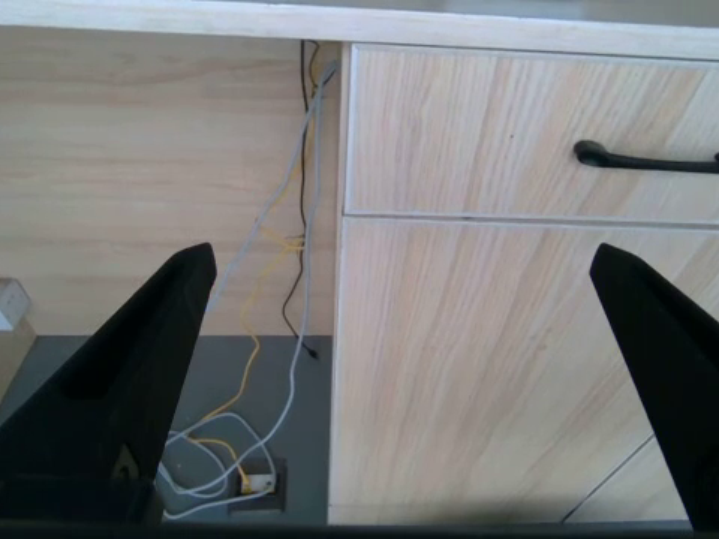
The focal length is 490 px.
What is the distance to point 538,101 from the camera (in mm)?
310

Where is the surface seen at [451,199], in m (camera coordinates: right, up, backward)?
(0.066, 0.049, -0.360)

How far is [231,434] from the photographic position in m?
1.080

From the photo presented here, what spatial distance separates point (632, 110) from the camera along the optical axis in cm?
31.6

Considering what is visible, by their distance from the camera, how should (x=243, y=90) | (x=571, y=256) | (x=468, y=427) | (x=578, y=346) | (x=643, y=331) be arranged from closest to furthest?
(x=643, y=331), (x=571, y=256), (x=578, y=346), (x=468, y=427), (x=243, y=90)

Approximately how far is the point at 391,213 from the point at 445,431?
342 millimetres

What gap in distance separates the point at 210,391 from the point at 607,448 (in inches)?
32.75

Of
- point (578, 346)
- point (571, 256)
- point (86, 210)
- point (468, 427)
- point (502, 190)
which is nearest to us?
point (502, 190)

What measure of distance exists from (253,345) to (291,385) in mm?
146

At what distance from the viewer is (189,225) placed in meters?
1.003

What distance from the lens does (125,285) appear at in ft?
3.736

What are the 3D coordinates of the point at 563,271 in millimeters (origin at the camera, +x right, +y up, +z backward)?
(169, -2, -411)

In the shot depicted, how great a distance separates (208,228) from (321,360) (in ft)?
1.337

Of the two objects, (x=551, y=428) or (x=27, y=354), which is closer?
(x=551, y=428)

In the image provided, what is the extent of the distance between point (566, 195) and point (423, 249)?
111 millimetres

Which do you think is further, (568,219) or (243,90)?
(243,90)

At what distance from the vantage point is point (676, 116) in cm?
31.9

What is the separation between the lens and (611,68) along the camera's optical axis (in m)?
0.300

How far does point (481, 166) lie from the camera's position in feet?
1.119

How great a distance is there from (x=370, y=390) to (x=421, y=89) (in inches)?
13.14

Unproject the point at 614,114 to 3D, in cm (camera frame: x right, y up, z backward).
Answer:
(16.2, 9.8, -31.8)

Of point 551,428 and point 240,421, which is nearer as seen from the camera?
point 551,428

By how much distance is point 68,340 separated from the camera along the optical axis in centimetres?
122.6
